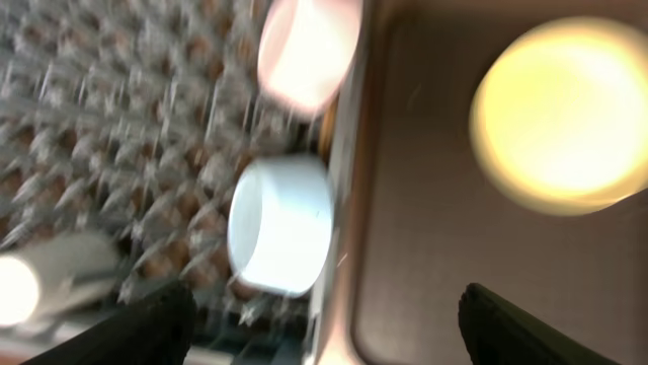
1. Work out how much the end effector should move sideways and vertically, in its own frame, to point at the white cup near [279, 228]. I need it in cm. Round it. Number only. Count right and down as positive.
-3, 6
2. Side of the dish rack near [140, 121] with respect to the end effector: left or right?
left
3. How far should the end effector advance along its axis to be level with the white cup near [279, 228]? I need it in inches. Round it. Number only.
5
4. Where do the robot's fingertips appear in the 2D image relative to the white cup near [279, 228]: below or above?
below
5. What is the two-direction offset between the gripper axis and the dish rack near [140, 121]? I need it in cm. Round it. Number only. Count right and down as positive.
-21, 3
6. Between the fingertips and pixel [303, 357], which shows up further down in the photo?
pixel [303, 357]
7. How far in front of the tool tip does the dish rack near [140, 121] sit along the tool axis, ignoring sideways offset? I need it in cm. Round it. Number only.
29
